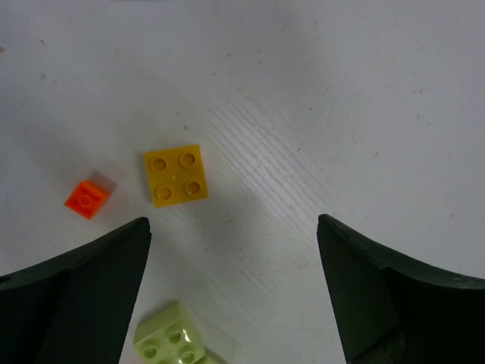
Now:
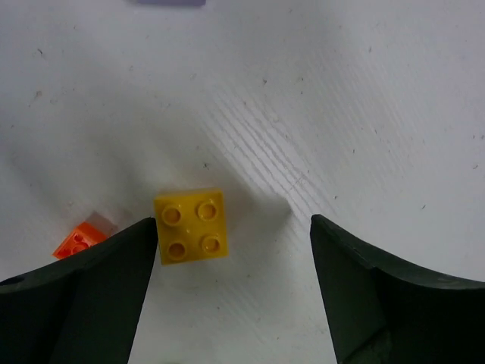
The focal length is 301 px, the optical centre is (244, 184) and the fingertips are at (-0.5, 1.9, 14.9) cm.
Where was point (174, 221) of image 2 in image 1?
[161, 169]
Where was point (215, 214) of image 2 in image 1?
[194, 162]
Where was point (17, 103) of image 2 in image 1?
[25, 84]
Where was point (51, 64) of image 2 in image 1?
[51, 51]
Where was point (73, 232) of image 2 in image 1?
[80, 185]
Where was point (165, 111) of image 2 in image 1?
[148, 83]
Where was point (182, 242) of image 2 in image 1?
[169, 186]
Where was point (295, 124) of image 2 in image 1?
[258, 90]
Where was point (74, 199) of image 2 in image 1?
[78, 161]
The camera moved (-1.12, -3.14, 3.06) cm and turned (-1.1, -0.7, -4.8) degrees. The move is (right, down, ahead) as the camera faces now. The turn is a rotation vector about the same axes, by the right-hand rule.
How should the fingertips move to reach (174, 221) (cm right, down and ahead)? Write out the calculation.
Same point in image 1: (161, 169)
Lens distortion: small
With the camera's turn undone = (161, 169) rotated by (1.1, 0.7, 4.8) degrees = (167, 157)
Shift in y = 157 - 221 = -64 px
Pixels from centre = 157 - 184 = -27 px
Depth = (focal length · move down - pixels from centre · move ahead) / shift = (301 · (-3.14) - (-27) · 3.06) / (-64) = (-945.14 - (-82.62)) / (-64) = -862.52 / (-64) = 13.5 cm
Right of the camera = (x - centre x) · depth / focal length = (174 - 244) · 13.5 / 301 = -3.1 cm
Down from the camera = (y - centre y) · depth / focal length = (221 - 184) · 13.5 / 301 = 1.7 cm
From the fingertips = (right, down, depth) - fingertips = (-3.1, 1.7, 13.5) - (-0.5, 1.9, 14.9) = (-2.6, -0.2, -1.4) cm
Between the fingers? maybe
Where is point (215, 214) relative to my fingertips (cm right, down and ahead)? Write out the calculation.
Same point in image 1: (194, 162)
Lens distortion: small
With the camera's turn undone = (194, 162) rotated by (1.1, 0.7, 4.8) degrees = (200, 152)
Shift in y = 152 - 214 = -62 px
Pixels from centre = 152 - 184 = -32 px
Depth = (focal length · move down - pixels from centre · move ahead) / shift = (301 · (-3.14) - (-32) · 3.06) / (-62) = (-945.14 - (-97.92)) / (-62) = -847.22 / (-62) = 13.7 cm
Right of the camera = (x - centre x) · depth / focal length = (215 - 244) · 13.7 / 301 = -1.3 cm
Down from the camera = (y - centre y) · depth / focal length = (214 - 184) · 13.7 / 301 = 1.4 cm
From the fingertips = (right, down, depth) - fingertips = (-1.3, 1.4, 13.7) - (-0.5, 1.9, 14.9) = (-0.8, -0.5, -1.2) cm
Between the fingers? maybe
